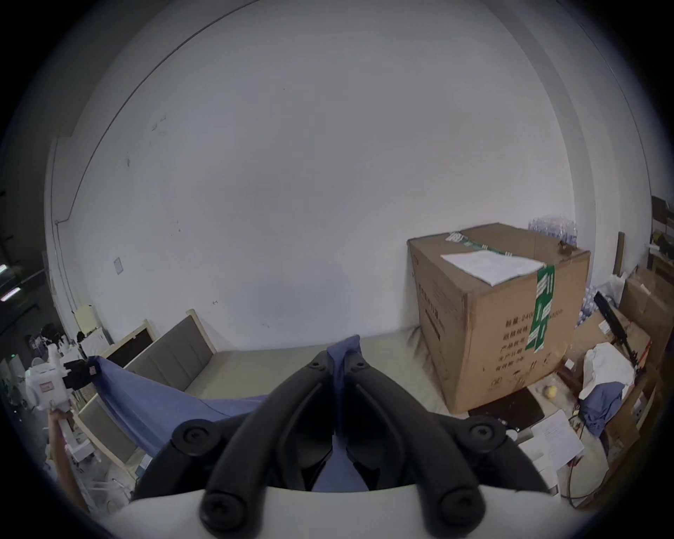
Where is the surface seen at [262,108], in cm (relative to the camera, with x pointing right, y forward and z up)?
(-40.5, 80.7, 87.6)

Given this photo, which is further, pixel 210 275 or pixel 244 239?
pixel 210 275

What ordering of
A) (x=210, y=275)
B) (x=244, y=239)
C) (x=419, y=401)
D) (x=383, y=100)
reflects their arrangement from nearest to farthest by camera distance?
(x=419, y=401), (x=383, y=100), (x=244, y=239), (x=210, y=275)

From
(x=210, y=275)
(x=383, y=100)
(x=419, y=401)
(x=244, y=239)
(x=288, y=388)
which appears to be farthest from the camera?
(x=210, y=275)

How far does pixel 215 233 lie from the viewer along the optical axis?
105.8cm

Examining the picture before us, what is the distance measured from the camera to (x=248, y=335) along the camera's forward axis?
1250 mm

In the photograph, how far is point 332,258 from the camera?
102.7cm

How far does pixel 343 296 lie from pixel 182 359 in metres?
1.178

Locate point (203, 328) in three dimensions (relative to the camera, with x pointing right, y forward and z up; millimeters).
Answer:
(-1035, 1286, -459)

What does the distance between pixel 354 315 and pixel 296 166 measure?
858 mm

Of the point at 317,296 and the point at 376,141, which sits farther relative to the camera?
the point at 317,296

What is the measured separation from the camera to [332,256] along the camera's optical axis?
1.024 m

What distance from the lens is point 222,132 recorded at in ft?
2.824

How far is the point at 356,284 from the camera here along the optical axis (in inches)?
41.57

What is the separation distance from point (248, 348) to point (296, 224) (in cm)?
96.5

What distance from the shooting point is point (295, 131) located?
0.841 meters

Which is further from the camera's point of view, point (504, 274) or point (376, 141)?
point (376, 141)

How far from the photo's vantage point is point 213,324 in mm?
1271

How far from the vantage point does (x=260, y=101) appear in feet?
2.595

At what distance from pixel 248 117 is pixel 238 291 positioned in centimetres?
104.4

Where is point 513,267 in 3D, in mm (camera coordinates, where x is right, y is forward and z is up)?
(461, 389, 5)

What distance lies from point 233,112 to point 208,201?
0.559m

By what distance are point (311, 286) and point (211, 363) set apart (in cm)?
98.6
